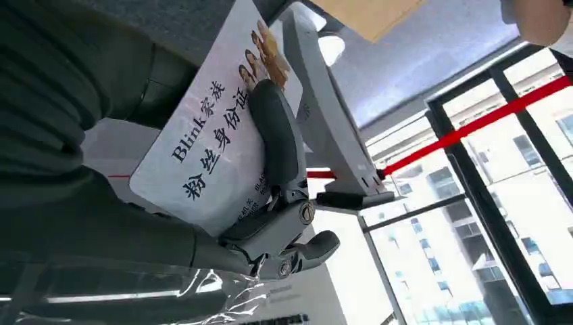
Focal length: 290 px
1. Need depth of the surface at (380, 120) from the camera. A rough figure will do.
349 cm.
2. Find the real distance, not the image one, between the surface at (388, 158) and the surface at (380, 120). A rough figure will do.
54 cm.
3. Find the distance between the surface at (393, 275) and the surface at (381, 284). A rough figure will do.
23 cm.
4. Guess how far the surface at (517, 133) is from the lens. A rough figure will do.
283 cm.
